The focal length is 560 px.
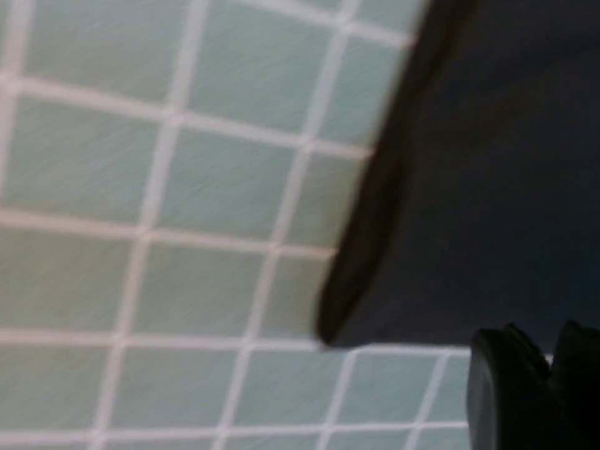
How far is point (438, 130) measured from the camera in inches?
8.64

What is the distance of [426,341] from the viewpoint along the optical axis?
252mm

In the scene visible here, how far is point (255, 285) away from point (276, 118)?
6.4 cm

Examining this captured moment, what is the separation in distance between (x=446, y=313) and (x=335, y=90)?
0.368 ft

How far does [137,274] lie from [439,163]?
123 millimetres

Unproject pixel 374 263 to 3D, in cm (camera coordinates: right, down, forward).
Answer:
(3.1, 1.6, 23.0)

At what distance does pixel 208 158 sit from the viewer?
7.69 inches

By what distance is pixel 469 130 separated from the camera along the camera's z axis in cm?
22.4

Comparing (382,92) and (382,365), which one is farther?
(382,365)

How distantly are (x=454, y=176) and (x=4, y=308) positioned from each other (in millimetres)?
171

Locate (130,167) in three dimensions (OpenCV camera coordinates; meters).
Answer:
(-0.055, -0.019, 0.189)

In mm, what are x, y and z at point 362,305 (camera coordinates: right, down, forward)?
(26, 34, 235)

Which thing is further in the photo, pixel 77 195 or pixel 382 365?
pixel 382 365

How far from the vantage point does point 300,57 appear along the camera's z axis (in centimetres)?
19.4

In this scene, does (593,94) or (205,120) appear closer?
(205,120)

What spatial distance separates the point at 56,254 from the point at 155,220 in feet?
0.109

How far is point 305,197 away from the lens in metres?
0.212

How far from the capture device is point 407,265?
0.235 metres

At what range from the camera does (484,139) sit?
227mm

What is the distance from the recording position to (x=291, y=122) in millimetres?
201

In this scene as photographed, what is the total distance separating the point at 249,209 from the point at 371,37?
0.075 metres
